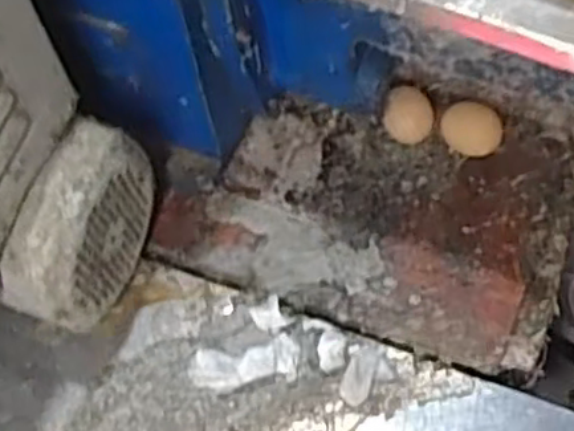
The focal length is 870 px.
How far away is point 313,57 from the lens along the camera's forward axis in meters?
0.64

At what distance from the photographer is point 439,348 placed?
2.139 ft

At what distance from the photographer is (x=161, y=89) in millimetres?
643

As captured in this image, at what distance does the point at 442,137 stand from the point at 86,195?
0.31 m

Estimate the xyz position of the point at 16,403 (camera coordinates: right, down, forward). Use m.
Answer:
(-0.209, 0.146, 0.670)

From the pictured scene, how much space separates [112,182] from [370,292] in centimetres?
21.7

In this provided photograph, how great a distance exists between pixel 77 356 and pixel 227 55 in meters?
0.26

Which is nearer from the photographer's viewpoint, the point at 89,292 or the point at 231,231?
the point at 89,292

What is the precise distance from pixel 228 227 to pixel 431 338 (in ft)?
0.61

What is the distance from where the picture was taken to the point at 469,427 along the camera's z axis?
64.8cm

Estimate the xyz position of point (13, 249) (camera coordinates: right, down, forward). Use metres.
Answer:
(-0.170, 0.023, 0.553)

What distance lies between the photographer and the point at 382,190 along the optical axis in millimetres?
717

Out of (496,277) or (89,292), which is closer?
(89,292)

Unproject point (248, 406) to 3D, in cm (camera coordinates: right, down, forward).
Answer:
(-3.0, 14.8, 66.2)

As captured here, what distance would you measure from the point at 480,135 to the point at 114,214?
0.975 ft

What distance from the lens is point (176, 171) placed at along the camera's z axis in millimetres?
723

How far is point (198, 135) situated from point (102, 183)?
129 millimetres

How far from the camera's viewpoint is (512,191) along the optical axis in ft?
2.32

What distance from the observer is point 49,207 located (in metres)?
0.56

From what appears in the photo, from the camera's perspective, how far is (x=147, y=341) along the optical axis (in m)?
0.69
